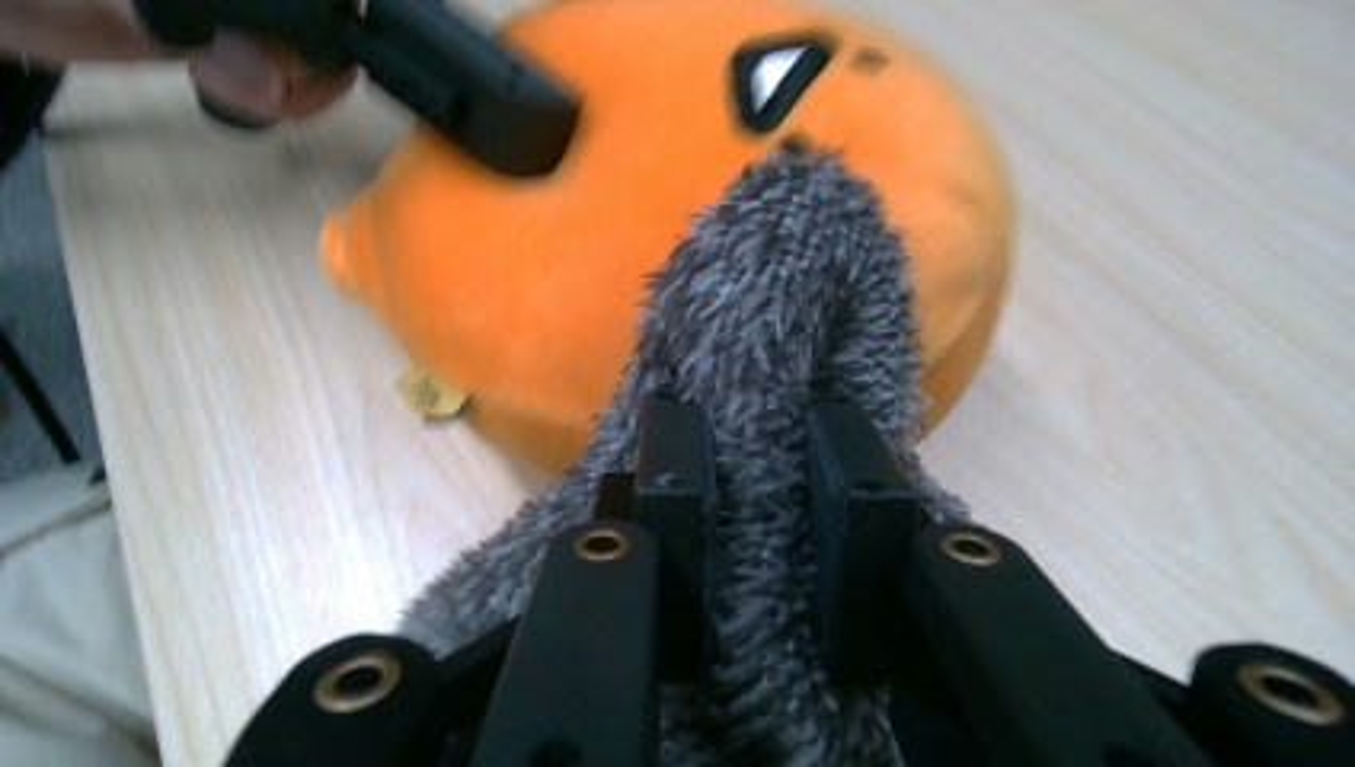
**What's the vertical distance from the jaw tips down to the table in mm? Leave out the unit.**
70

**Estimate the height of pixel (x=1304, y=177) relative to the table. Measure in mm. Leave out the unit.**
0

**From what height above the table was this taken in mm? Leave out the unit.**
168

